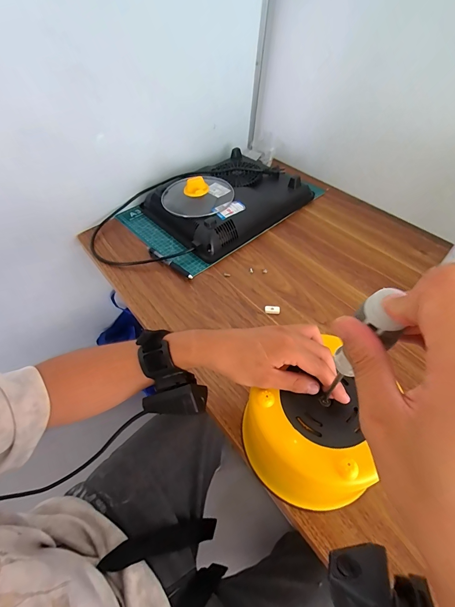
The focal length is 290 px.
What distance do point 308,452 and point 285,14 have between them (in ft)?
2.933

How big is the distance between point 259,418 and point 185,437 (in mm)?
339

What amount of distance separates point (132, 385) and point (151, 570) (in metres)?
0.282

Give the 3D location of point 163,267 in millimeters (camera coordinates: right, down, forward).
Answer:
(-132, -76, 611)

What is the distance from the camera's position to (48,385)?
0.326 metres

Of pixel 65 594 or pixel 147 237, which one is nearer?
pixel 65 594

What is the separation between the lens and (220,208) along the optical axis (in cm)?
63.5

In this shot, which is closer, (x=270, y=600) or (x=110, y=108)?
(x=270, y=600)

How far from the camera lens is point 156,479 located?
0.509 m

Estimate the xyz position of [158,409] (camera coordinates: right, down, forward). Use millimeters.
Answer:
(-77, 118, 327)

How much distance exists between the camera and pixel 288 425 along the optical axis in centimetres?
28.0

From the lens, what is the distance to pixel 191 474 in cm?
54.4

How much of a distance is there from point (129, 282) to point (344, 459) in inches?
19.14

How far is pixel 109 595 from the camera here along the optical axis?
0.340 metres

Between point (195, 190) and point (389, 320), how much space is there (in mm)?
565

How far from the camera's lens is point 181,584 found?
41.8 centimetres

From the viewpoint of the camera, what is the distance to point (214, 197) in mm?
670

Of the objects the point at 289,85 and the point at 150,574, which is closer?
the point at 150,574

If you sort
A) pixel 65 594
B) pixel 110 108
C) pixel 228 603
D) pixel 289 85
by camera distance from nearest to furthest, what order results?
pixel 65 594, pixel 228 603, pixel 110 108, pixel 289 85

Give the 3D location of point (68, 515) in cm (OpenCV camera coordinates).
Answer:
(-23.4, 31.3, 43.3)

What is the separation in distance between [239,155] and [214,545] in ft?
3.767

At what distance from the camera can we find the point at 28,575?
0.806 feet

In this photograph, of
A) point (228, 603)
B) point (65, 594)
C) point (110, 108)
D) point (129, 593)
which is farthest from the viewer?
point (110, 108)
